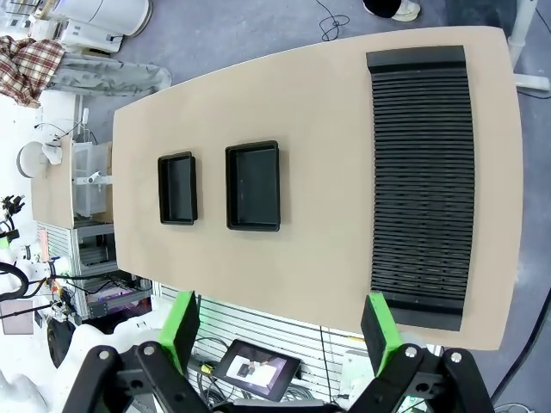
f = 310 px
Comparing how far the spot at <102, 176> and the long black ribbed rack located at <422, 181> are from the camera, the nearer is the long black ribbed rack located at <422, 181>.
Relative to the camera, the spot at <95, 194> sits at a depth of 195 cm.
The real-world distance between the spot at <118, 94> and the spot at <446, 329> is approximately 231 cm.
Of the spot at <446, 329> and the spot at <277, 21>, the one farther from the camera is the spot at <277, 21>.
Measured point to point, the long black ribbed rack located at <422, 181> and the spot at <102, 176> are 186 cm apart.
